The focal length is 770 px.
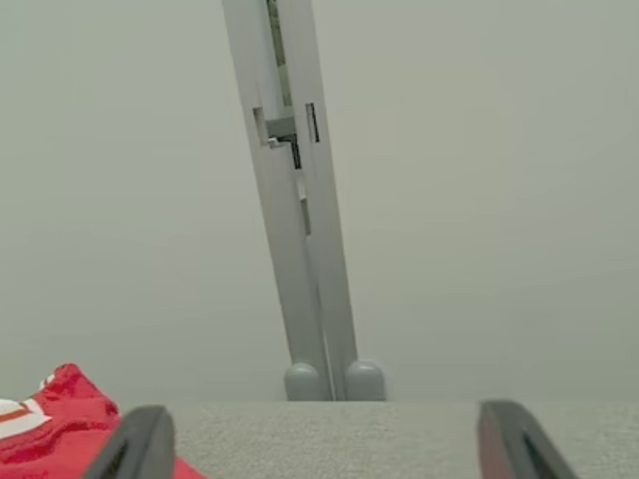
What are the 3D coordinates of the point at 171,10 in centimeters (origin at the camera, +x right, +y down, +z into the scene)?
(-13.6, -20.9, 74.5)

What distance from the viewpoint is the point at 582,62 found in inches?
26.63

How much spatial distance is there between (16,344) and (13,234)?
139 millimetres

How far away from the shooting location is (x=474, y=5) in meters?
0.68

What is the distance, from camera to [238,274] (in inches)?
31.77

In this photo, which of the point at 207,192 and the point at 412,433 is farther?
the point at 207,192

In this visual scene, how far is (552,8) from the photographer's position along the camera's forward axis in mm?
670

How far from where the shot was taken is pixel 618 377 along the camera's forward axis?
74.5 centimetres

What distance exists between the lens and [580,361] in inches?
29.50

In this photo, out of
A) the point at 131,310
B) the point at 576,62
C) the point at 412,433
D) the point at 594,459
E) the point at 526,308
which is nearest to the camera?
the point at 594,459

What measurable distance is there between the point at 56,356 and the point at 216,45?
1.330ft

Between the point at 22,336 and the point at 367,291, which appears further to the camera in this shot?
the point at 22,336

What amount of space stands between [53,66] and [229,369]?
0.36 m

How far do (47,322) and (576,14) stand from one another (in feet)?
2.06

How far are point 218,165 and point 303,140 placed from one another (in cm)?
9.2

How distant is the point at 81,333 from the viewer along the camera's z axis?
87.1 cm

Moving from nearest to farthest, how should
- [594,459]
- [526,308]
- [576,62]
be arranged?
[594,459], [576,62], [526,308]

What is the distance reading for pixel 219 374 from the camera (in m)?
0.85

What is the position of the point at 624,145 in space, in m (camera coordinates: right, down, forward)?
(0.262, -0.079, 0.686)

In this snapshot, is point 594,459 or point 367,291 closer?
point 594,459

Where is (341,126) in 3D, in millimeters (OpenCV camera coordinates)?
(20, -102, 738)

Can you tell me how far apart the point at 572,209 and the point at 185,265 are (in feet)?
1.27

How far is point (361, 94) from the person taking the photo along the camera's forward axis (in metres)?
0.72
